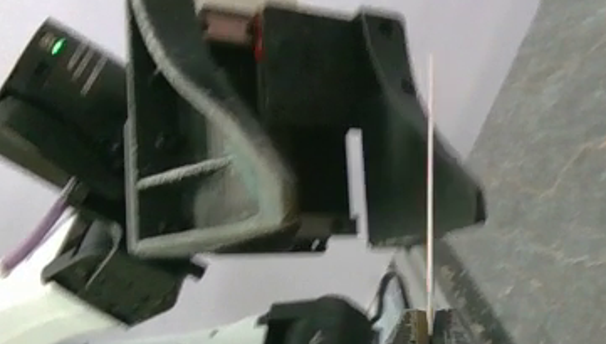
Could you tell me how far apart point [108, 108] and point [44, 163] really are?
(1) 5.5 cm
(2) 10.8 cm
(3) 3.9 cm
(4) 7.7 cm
(3)

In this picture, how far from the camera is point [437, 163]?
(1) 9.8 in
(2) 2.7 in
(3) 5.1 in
(1)

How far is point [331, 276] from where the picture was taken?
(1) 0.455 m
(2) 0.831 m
(2)

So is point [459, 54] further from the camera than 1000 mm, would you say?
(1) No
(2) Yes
(1)

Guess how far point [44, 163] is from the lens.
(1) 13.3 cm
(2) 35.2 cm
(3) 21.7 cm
(2)

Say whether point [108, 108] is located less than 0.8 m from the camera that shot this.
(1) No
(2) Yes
(2)

